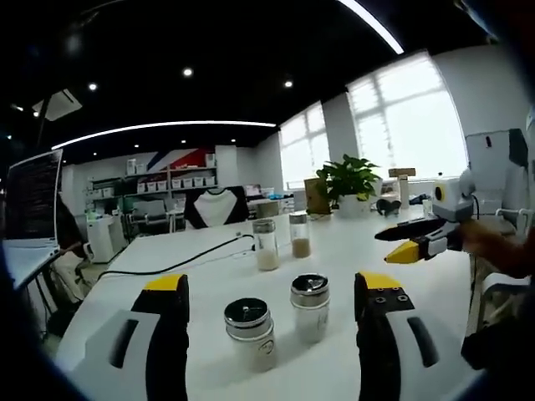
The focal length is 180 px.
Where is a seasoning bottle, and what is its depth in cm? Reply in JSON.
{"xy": [266, 252], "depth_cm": 40.4}
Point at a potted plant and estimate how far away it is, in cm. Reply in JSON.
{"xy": [349, 180], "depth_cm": 93.6}
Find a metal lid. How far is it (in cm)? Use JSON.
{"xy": [246, 312], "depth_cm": 13.3}
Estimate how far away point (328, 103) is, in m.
2.857
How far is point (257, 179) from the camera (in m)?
5.679
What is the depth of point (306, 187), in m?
1.248
